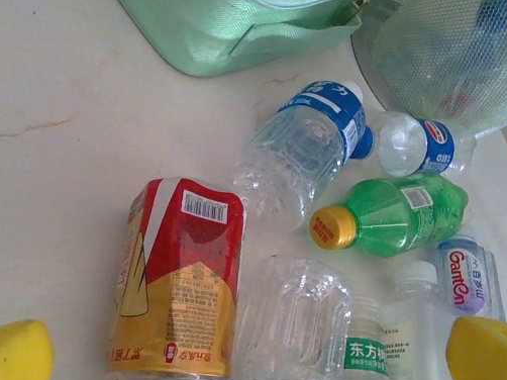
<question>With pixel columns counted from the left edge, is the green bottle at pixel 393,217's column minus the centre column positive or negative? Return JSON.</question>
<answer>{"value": "positive"}</answer>
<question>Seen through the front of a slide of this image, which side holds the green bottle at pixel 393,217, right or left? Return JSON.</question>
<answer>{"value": "right"}</answer>
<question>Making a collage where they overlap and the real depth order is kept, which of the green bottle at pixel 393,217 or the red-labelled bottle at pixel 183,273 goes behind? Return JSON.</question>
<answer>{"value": "the green bottle"}</answer>
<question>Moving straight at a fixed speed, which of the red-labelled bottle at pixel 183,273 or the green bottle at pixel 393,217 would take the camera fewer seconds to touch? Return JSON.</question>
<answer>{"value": "the red-labelled bottle"}</answer>
